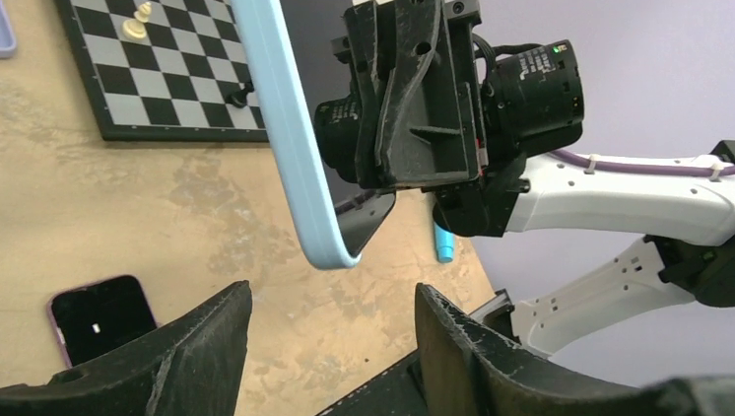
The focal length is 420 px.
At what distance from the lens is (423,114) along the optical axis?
212 mm

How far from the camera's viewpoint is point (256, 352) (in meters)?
0.429

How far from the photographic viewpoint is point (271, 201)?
1.762ft

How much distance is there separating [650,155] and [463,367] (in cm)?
79.5

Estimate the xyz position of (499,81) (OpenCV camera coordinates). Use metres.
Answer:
(0.087, -0.083, 0.284)

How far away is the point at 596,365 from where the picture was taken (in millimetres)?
791

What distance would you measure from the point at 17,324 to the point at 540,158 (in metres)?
0.422

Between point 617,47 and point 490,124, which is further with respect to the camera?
point 617,47

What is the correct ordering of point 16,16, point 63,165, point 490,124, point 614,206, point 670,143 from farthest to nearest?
point 670,143
point 16,16
point 63,165
point 614,206
point 490,124

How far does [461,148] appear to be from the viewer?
215mm

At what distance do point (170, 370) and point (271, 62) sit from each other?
71 mm

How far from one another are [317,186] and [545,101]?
8.73 inches

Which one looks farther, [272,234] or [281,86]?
[272,234]

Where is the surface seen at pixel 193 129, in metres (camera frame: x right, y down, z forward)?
(-0.195, -0.087, 0.470)

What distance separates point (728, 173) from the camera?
343mm

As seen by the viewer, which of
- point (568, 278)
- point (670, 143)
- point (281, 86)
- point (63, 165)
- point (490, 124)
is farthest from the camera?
point (568, 278)

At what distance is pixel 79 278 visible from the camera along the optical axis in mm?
340

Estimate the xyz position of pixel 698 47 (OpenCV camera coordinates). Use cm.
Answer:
(51.8, -25.0, 67.9)

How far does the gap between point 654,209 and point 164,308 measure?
0.430 meters

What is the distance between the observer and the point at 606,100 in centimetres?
75.3

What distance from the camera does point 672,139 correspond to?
703 mm

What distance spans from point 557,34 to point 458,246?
434 millimetres

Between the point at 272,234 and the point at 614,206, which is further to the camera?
the point at 272,234
